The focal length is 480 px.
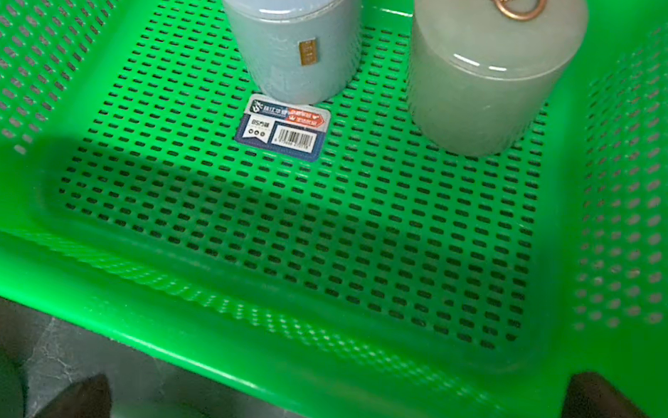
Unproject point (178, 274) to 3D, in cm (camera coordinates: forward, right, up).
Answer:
(26.8, -8.5, -3.1)

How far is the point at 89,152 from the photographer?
298 millimetres

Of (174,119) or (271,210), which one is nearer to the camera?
(271,210)

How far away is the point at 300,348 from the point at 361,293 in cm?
9.4

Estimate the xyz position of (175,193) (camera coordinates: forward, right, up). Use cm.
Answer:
(28.6, -9.5, 1.0)

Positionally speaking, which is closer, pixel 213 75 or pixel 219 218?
pixel 219 218

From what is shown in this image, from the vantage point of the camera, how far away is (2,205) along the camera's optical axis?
263 millimetres

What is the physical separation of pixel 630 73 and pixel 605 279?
0.323 ft

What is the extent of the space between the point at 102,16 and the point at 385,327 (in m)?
0.261

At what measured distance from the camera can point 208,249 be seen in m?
0.276

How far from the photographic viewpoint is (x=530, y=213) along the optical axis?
273 mm

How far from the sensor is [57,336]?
0.269 metres

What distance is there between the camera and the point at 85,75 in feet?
1.008

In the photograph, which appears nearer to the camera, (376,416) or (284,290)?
(376,416)

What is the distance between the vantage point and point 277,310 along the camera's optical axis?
0.260 m

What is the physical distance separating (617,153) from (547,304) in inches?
3.10

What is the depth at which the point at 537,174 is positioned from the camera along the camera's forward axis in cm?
28.0
